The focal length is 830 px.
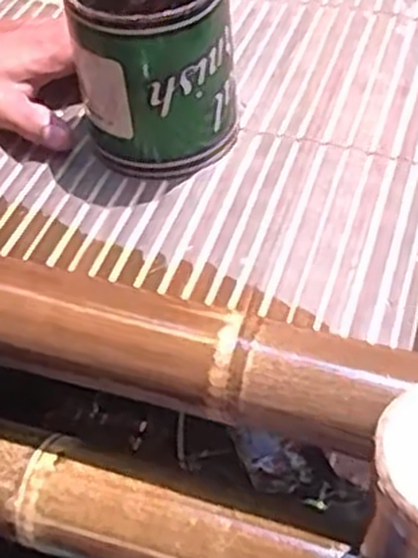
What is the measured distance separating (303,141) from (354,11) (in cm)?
16.0

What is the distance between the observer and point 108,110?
0.497 meters

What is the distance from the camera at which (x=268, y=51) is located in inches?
23.91

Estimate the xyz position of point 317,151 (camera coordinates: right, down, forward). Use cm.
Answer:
(7.0, -8.3, 53.6)

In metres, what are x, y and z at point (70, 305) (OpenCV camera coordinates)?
(-0.073, 0.014, 0.438)

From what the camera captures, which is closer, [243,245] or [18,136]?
[243,245]

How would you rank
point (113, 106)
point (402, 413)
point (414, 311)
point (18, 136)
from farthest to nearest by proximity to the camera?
point (18, 136) > point (113, 106) > point (414, 311) > point (402, 413)

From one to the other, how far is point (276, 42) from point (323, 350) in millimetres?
291

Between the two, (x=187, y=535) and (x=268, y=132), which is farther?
(x=268, y=132)

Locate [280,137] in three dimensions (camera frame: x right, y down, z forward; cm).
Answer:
(4.7, -9.4, 54.6)

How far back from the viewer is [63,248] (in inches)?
19.26

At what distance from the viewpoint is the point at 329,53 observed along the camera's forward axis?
0.599 metres

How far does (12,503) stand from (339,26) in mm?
406

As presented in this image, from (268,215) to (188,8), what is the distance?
0.434ft

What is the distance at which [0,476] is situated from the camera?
1.582 feet

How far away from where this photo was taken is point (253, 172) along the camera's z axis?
52.8cm

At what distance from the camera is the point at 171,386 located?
0.426 metres

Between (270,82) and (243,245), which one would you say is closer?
(243,245)

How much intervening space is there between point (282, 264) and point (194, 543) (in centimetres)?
15.7

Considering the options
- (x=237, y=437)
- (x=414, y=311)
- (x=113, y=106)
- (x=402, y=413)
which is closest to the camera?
(x=402, y=413)

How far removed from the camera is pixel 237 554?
450mm

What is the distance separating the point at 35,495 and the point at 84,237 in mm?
148

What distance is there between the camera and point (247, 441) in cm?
85.7
